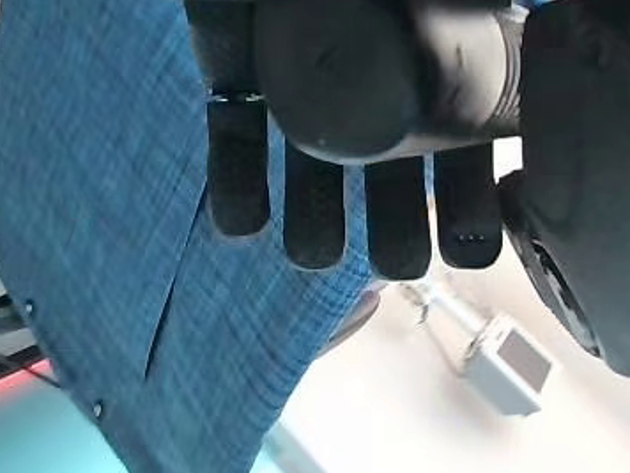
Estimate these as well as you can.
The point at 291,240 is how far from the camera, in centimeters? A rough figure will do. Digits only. 14
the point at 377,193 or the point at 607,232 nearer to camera point at 607,232
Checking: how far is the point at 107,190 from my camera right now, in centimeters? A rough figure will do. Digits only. 36
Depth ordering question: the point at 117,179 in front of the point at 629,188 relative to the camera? No.
